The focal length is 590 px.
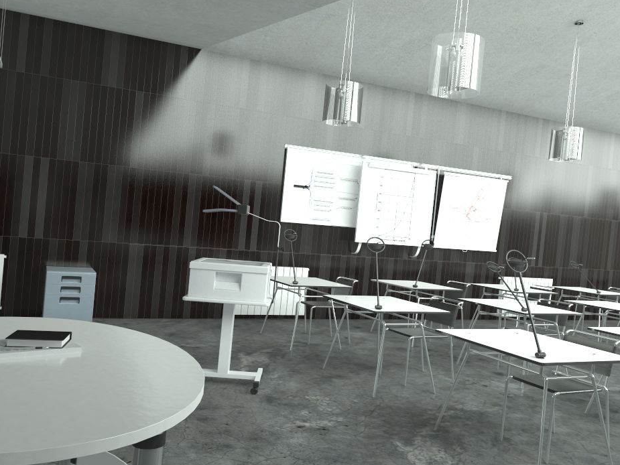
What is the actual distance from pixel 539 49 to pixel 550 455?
18.4 feet

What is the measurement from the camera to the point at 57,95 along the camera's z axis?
21.5ft

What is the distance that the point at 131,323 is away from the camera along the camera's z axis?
6.65 metres

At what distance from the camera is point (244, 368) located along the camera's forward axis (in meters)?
5.03

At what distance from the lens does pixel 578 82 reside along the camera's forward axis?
8.37 m

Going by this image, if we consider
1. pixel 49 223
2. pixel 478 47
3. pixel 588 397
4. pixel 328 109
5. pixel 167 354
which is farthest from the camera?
pixel 49 223

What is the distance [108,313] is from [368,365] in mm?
3191

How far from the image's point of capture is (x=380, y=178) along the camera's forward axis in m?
8.01

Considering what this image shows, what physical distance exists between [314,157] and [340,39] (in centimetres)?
151

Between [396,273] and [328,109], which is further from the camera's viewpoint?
[396,273]

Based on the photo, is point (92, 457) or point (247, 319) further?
point (247, 319)

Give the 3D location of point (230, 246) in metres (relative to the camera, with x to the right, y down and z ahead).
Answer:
(-0.99, 0.18, 7.41)

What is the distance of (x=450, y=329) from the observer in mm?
3738

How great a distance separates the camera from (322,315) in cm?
801

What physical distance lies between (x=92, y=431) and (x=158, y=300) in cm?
591

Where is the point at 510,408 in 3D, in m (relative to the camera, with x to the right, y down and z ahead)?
(1.50, 1.32, 4.41)

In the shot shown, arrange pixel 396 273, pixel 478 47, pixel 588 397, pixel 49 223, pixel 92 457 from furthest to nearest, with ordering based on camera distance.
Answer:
1. pixel 396 273
2. pixel 49 223
3. pixel 588 397
4. pixel 478 47
5. pixel 92 457

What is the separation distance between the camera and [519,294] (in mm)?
9328

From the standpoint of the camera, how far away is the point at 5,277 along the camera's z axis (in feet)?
21.0

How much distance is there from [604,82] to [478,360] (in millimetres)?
4821

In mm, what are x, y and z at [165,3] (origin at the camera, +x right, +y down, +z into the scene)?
(-1148, -1825, 4782)

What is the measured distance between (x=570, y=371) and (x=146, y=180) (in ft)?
16.5

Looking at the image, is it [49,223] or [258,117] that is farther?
[258,117]
